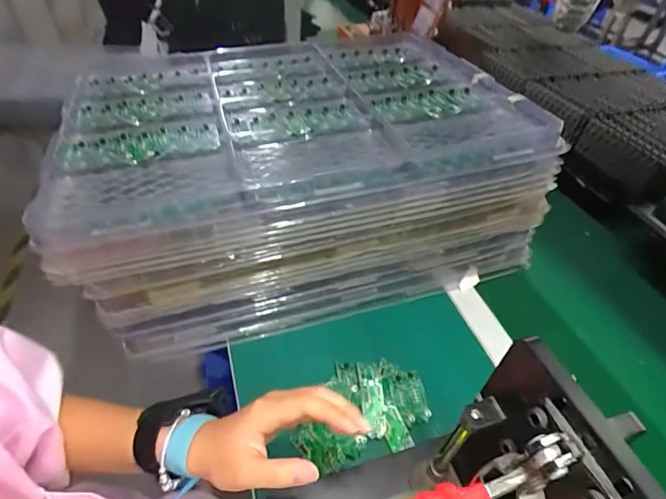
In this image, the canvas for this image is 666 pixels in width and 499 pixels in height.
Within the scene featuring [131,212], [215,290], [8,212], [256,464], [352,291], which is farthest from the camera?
[8,212]

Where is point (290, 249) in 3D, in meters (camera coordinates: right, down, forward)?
(-0.045, 0.000, 0.439)

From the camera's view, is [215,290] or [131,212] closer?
[131,212]

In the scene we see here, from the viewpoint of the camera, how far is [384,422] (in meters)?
0.43

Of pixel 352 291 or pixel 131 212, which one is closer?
pixel 131 212

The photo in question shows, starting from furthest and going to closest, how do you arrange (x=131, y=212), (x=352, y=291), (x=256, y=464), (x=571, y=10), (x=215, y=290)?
(x=571, y=10) → (x=352, y=291) → (x=215, y=290) → (x=131, y=212) → (x=256, y=464)

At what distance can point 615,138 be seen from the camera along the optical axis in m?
0.74

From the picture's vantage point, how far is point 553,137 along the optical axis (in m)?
0.46

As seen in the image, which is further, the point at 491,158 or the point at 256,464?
the point at 491,158

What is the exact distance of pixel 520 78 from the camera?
2.920 ft

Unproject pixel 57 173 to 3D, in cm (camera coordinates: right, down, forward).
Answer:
(-27.9, -7.7, 42.1)

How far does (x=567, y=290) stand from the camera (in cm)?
74.4

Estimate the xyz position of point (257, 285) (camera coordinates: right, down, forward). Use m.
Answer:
(-0.083, 0.039, 0.459)

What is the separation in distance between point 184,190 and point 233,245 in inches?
2.91

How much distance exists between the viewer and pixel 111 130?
51.0cm

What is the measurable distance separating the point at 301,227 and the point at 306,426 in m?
0.20

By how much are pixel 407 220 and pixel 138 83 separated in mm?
454

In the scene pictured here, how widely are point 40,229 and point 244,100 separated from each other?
0.29 metres

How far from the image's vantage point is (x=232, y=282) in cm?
44.3

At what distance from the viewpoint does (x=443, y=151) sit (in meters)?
0.45

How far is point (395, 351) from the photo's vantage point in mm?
579

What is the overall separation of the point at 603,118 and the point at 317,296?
2.203 ft

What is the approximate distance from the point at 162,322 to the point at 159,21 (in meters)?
1.07
